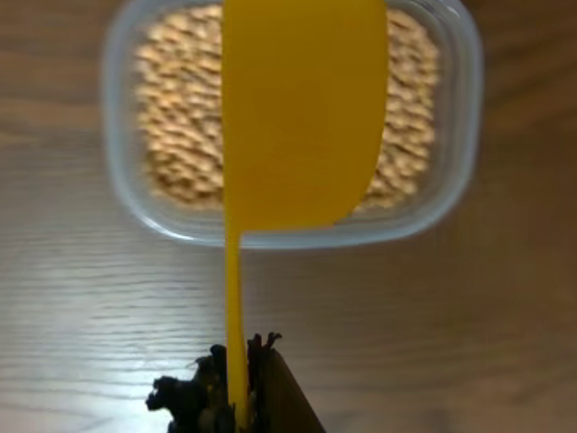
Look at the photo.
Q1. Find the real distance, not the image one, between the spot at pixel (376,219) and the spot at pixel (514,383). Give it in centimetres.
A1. 18.7 centimetres.

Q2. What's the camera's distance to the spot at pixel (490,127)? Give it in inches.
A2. 12.2 inches.

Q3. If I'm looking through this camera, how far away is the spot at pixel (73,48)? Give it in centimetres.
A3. 26.7 centimetres.

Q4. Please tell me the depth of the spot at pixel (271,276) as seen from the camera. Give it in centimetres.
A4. 31.5 centimetres.

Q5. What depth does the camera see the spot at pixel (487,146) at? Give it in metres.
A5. 0.313 metres.

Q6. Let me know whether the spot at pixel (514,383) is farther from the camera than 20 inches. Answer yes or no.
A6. No.

